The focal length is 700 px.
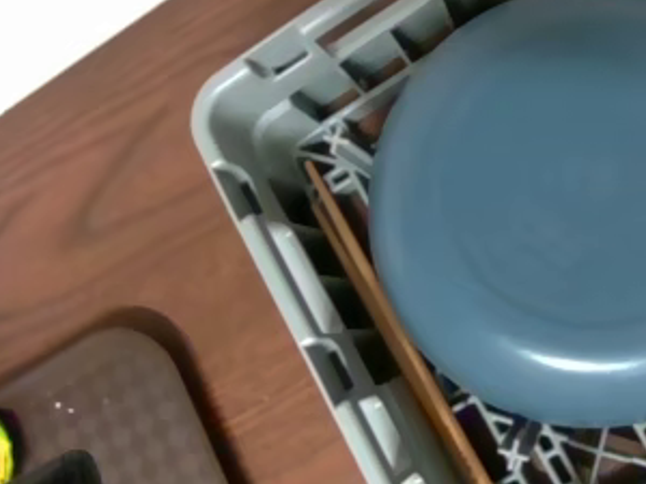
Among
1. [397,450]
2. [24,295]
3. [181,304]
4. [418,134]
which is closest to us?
[418,134]

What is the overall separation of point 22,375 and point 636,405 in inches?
15.33

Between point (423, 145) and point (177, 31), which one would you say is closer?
point (423, 145)

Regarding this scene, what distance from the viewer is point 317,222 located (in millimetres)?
405

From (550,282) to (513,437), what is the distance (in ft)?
0.403

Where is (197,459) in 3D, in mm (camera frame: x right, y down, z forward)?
(-73, 130, 431)

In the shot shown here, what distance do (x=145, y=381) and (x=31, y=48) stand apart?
0.223 m

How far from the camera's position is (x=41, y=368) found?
0.480 meters

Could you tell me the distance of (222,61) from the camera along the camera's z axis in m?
0.460

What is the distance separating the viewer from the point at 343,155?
38.2 centimetres

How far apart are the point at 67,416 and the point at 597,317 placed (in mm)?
348

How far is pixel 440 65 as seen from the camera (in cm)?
29.2

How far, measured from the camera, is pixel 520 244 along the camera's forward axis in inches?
10.54

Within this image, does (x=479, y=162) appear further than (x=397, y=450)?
No

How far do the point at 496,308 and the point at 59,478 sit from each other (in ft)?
0.669

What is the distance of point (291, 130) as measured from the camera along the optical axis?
0.397m

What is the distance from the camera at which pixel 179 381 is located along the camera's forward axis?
44.1cm

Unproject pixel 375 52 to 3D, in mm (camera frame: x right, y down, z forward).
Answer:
(29, -101, 374)

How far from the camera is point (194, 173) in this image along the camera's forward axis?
460mm

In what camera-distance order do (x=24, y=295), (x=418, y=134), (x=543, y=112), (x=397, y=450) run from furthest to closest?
(x=24, y=295) > (x=397, y=450) > (x=418, y=134) > (x=543, y=112)

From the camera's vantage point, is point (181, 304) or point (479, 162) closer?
point (479, 162)

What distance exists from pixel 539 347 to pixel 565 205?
0.186 feet

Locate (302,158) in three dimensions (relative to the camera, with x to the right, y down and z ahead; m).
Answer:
(-0.010, -0.048, 0.412)
